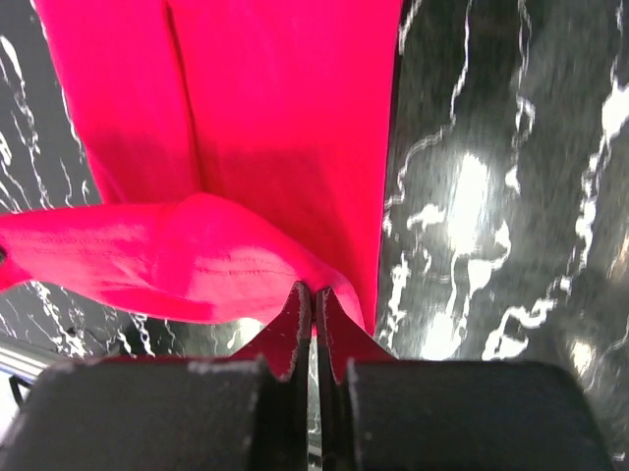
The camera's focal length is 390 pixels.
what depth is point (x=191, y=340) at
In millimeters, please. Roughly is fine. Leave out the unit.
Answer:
376
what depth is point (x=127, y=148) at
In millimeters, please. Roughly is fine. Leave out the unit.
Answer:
247
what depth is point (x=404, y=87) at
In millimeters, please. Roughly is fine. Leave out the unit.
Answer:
191
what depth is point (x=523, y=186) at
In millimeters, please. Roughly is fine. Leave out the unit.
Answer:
196
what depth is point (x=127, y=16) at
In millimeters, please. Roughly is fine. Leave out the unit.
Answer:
207
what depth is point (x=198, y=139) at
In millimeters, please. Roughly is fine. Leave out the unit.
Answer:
234
